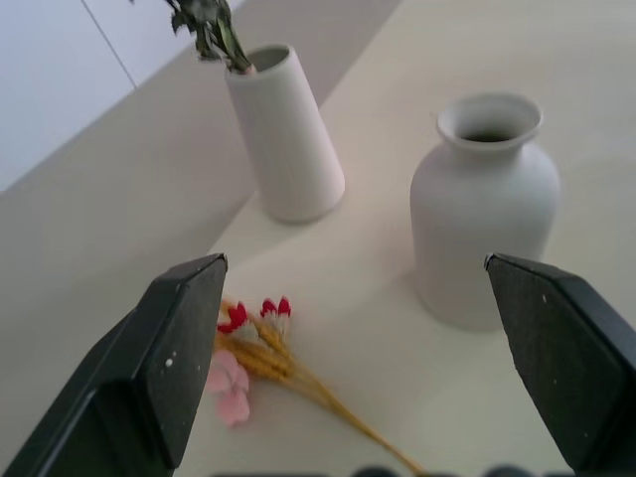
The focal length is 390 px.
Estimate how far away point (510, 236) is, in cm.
20.3
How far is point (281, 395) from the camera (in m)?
0.266
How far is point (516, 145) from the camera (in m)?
0.182
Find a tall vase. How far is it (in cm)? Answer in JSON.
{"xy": [487, 188], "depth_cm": 19.1}
